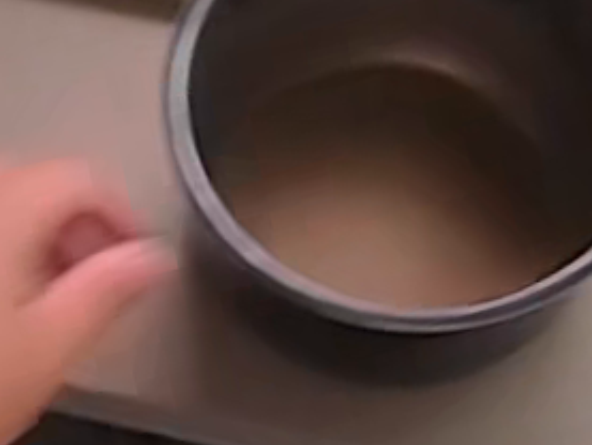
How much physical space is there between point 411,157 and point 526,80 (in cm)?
7.9

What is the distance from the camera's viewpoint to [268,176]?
29.67 inches

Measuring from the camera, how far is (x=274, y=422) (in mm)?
706

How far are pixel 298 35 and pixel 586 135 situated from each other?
16.7 cm

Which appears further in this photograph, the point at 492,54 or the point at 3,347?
the point at 492,54

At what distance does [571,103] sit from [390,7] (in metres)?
0.111

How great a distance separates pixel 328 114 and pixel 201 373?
16.4 centimetres

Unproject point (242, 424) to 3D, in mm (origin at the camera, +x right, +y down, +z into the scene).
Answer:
(-29, 111, 708)

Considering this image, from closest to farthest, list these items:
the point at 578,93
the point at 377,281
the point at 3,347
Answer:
the point at 3,347 → the point at 578,93 → the point at 377,281

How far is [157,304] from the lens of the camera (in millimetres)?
690

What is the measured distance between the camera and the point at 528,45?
687mm

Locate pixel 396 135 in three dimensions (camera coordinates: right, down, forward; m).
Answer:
(0.056, -0.049, 0.734)

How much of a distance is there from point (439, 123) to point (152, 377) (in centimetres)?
21.1

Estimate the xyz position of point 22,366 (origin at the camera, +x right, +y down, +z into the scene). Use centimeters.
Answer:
(-7.3, 3.8, 34.0)

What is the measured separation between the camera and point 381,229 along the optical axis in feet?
2.456

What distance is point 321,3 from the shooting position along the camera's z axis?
721 mm

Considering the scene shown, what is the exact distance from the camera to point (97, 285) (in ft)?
1.212

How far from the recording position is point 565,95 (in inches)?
27.04

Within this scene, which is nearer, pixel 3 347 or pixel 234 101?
pixel 3 347

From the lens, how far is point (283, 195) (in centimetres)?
75.5

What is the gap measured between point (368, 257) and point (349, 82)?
0.334 feet

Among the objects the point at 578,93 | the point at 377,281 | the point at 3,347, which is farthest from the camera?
the point at 377,281
